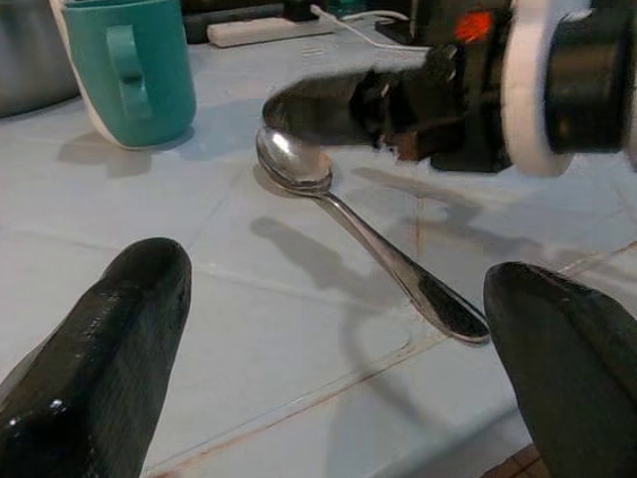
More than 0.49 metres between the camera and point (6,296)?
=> no
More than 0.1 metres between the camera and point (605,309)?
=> no
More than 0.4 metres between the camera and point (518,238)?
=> no
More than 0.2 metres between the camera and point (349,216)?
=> yes
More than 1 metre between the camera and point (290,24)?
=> no
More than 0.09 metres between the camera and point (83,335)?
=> no
